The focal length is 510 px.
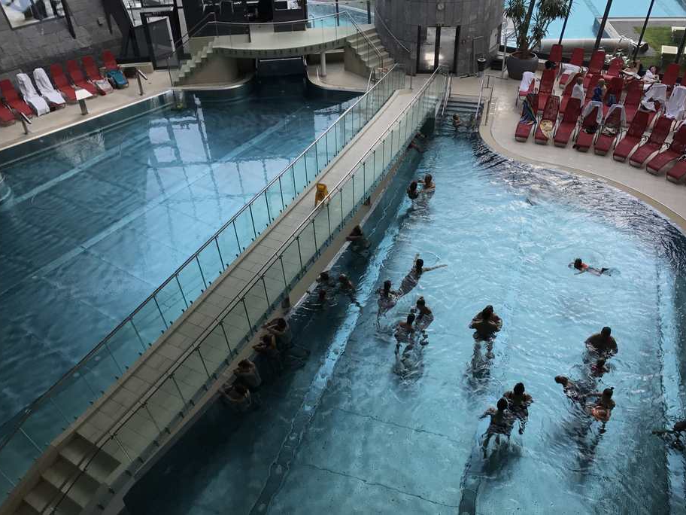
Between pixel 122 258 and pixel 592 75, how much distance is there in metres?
15.7

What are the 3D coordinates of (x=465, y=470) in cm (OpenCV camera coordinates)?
(182, 316, 748)

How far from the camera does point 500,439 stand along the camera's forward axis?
7.81 m

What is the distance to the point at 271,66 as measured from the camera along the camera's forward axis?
21.4 m

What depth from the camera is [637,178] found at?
12.8 meters

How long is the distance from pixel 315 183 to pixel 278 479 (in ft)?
21.0

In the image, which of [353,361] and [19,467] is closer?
[19,467]

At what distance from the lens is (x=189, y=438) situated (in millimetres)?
8073

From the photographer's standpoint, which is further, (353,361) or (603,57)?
(603,57)

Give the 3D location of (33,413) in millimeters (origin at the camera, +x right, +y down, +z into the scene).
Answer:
(-3893, 1964, 6449)

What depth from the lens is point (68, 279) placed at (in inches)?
428

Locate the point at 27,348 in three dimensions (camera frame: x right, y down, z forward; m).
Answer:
(-5.76, 1.67, 9.37)

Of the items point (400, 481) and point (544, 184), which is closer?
point (400, 481)

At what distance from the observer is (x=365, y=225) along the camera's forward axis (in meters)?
12.6

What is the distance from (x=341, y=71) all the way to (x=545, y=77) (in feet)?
26.1

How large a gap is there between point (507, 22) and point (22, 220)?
20126 millimetres

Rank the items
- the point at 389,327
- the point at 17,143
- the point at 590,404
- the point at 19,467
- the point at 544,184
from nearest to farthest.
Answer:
1. the point at 19,467
2. the point at 590,404
3. the point at 389,327
4. the point at 544,184
5. the point at 17,143

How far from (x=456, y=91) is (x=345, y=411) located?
44.0 ft

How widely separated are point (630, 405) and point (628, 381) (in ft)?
1.61

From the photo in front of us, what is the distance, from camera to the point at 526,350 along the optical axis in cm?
918

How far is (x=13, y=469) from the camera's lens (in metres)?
6.34

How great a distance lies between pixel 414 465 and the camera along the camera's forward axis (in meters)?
7.57

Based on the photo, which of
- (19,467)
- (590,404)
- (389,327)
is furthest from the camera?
(389,327)
